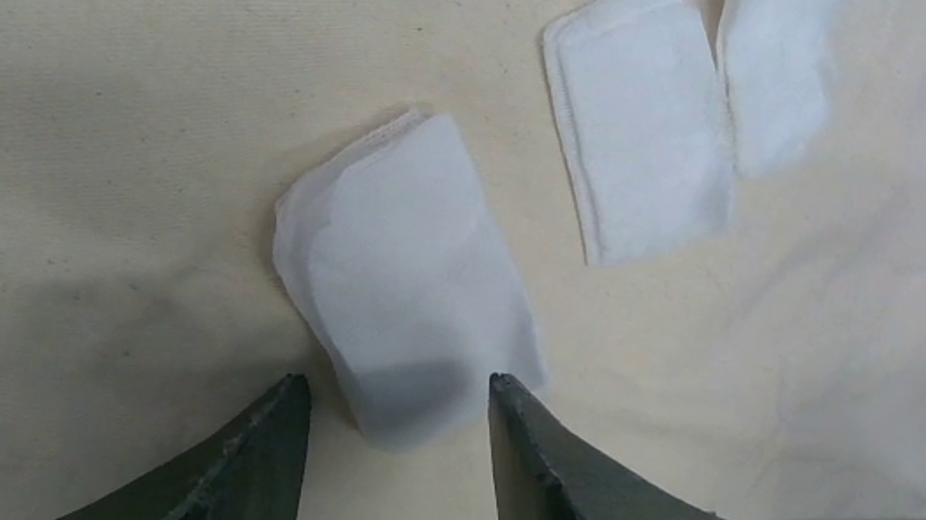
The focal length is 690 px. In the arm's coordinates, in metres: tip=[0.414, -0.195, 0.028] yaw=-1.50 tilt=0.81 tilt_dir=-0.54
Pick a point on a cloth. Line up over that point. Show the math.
Cloth: at (631, 71)
Spot straight below the gripper: (379, 370)
Gap right in the image: about 0.074 m
Gap up in the image: about 0.069 m
Image right, in the arm's axes = (cos(yaw), sin(yaw)) = (cos(-1.50), sin(-1.50)) = (0.071, -0.997)
Image up, in the arm's axes = (-sin(yaw), cos(yaw)) = (0.997, 0.071)
Move = gap right * image right + gap up * image up = 0.074 * (0.071, -0.997) + 0.069 * (0.997, 0.071) = (0.074, -0.069) m
New position = tip + move = (0.414, -0.195) + (0.074, -0.069) = (0.488, -0.264) m
Distance to move = sqrt(0.074^2 + (-0.069)^2) = 0.101 m
Already lined up (within 0.02 m)? 0.101 >= 0.02, so no
